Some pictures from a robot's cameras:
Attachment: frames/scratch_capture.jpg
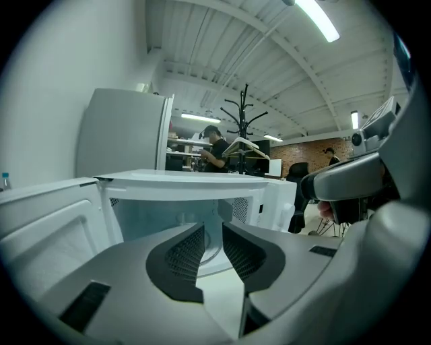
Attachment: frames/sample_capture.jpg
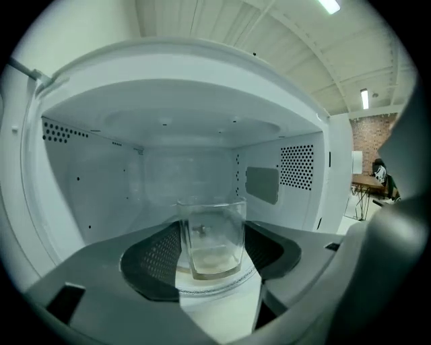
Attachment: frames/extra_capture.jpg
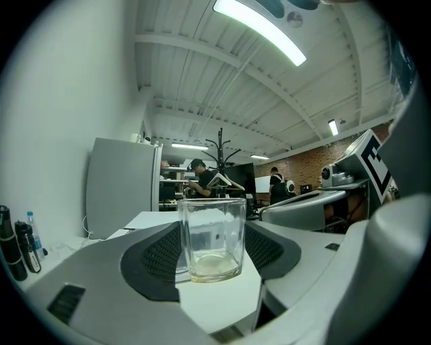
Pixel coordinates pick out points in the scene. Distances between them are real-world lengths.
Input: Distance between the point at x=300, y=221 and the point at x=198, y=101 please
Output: 245cm or so.
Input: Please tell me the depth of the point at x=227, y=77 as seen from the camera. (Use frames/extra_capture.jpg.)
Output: Estimated at 139cm.
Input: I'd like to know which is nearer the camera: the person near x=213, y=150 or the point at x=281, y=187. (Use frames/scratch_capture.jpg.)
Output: The point at x=281, y=187 is the nearer one.
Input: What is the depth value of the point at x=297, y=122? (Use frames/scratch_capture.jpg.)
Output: I'd say 306cm.
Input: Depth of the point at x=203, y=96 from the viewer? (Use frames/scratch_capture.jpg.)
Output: Its depth is about 240cm.
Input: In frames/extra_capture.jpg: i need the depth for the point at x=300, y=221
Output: The point at x=300, y=221 sits about 8cm away.
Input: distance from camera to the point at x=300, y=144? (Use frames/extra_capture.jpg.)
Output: 389cm, roughly.
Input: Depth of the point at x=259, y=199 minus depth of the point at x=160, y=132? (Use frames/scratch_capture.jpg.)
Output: Looks like -32cm.
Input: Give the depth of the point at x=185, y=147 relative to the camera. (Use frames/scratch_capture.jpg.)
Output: That's 343cm.
